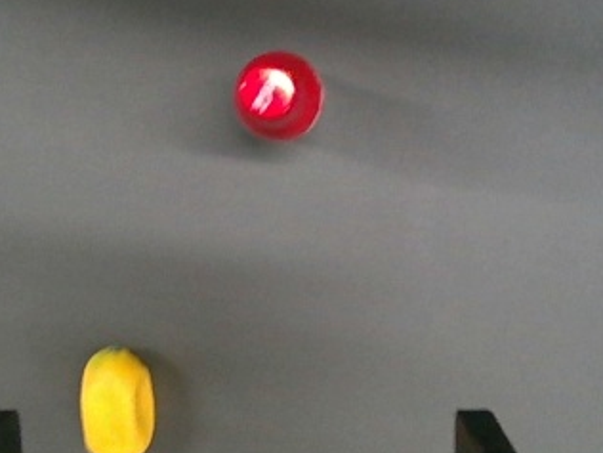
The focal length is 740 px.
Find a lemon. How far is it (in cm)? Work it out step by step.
Pixel: (117, 404)
Edge pixels: (81, 407), (155, 407)
Apparent size = 155 − 81 = 74 px
Real size ≈ 5.2 cm
Distance from the camera = focal length × real size / apparent size = 740 × 5.2 / 74 = 52.0 cm
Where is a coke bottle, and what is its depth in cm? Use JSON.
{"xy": [279, 92], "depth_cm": 37.8}
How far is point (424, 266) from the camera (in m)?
0.531
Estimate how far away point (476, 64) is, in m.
0.521
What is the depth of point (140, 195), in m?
0.539
